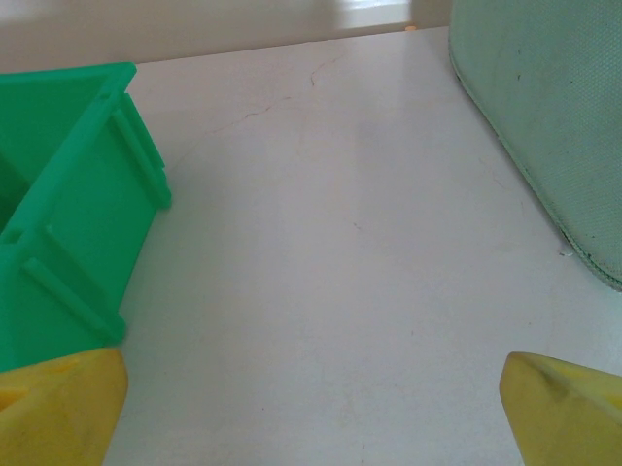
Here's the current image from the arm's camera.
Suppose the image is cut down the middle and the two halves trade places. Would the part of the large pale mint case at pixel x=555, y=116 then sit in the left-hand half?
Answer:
yes
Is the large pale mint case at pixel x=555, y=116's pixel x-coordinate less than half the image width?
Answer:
no
